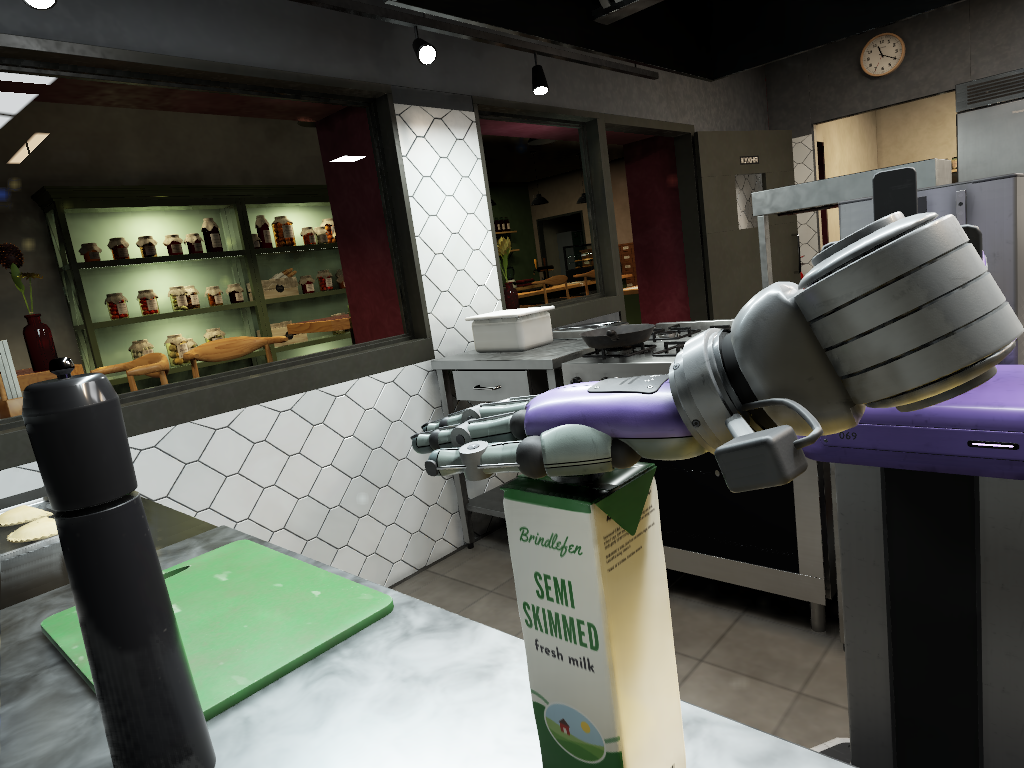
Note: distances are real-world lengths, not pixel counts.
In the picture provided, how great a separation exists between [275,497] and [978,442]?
219.4 centimetres

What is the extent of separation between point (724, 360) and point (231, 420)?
224.6 centimetres

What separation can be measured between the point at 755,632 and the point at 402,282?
196.1 cm

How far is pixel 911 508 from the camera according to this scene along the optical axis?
1.01m

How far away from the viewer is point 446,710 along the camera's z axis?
534mm

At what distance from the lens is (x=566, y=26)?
1.94 meters

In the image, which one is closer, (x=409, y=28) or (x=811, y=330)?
(x=811, y=330)

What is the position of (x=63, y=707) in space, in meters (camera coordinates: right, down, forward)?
(-0.425, 0.307, 0.616)

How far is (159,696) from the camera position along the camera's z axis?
0.46 m

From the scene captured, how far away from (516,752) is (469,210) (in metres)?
2.83

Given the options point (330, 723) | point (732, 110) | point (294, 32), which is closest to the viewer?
point (330, 723)

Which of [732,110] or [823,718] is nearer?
[823,718]

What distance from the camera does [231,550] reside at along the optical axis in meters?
0.93

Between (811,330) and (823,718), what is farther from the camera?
(823,718)

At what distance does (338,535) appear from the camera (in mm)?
2586

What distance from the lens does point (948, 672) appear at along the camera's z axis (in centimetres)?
103.2

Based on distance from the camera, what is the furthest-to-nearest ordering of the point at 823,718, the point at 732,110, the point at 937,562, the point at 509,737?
the point at 732,110 > the point at 823,718 > the point at 937,562 > the point at 509,737

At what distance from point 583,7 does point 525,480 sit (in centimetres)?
203.3

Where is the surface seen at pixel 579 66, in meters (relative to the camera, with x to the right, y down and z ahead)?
(0.383, -1.800, 3.685)

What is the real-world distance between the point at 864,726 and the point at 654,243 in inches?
170.53

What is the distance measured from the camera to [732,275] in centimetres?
490.1

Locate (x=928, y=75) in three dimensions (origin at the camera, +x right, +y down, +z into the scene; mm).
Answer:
(3098, -2295, 4834)

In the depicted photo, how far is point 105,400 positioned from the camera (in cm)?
43.8
